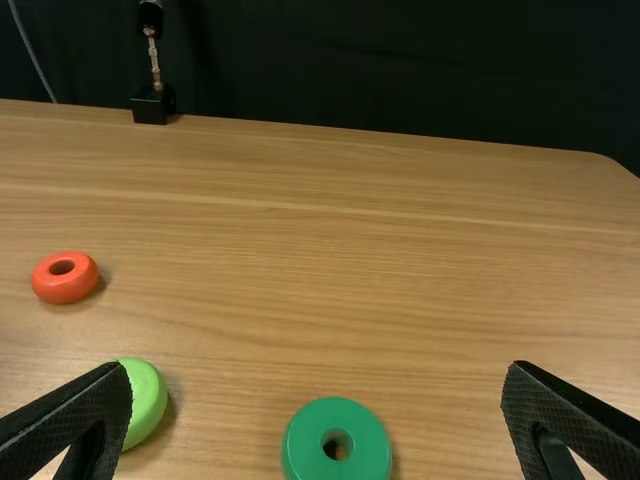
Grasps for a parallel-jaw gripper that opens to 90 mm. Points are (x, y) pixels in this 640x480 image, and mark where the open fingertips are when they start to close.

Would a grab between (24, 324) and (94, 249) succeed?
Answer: Yes

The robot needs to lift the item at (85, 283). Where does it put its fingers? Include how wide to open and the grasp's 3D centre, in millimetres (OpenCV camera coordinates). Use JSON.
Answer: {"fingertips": [[18, 301], [113, 268]], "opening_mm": 65, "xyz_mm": [-187, 32, 294]}

